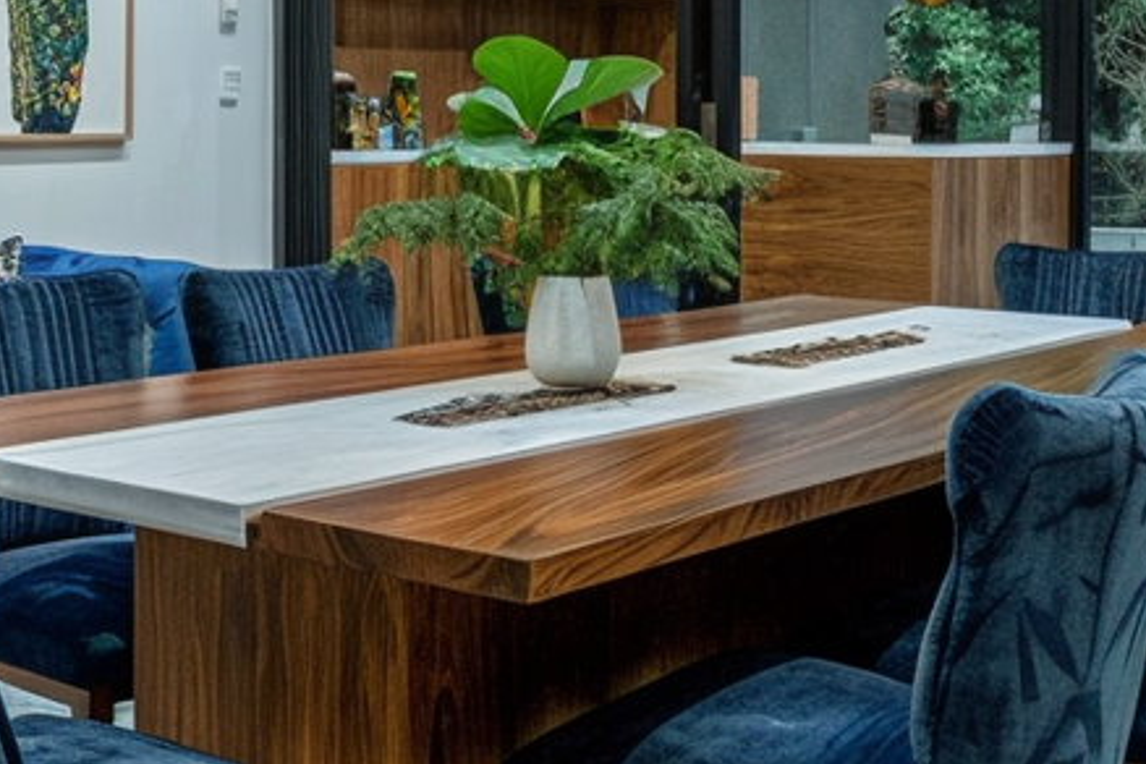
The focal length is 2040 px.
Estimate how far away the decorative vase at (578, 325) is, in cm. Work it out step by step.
Edge pixels: (572, 276), (572, 389)
Actual size ≈ 15.8 cm
Apparent size = 389 - 276 = 113 px
Distance = focal length * actual size / apparent size = 2040 * 15.8 / 113 = 285.2 cm
